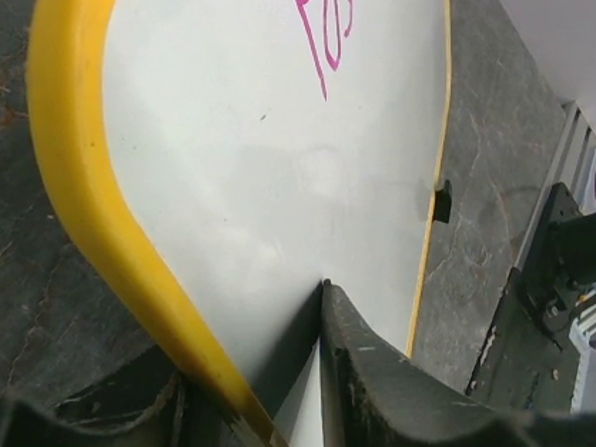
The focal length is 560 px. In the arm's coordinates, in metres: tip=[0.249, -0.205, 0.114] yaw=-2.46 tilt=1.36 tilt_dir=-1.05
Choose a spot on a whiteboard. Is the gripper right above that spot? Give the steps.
Whiteboard: at (274, 63)
Where the gripper would land: (269, 301)
Error right in the image ≈ -0.036 m
Error up in the image ≈ 0.028 m
Image right, in the arm's axes = (cos(yaw), sin(yaw)) = (cos(-2.46), sin(-2.46)) = (-0.777, -0.630)
Image up, in the arm's axes = (-sin(yaw), cos(yaw)) = (0.630, -0.777)
Move = error right × image right + error up × image up = -0.036 × (-0.777, -0.630) + 0.028 × (0.630, -0.777) = (0.046, 0.001) m
Goal = tip + move = (0.249, -0.205) + (0.046, 0.001) = (0.295, -0.204) m
Length of the move = √(0.046² + 0.001²) = 0.046 m
Lined up (within 0.02 m)? 0.046 ≥ 0.02, so no
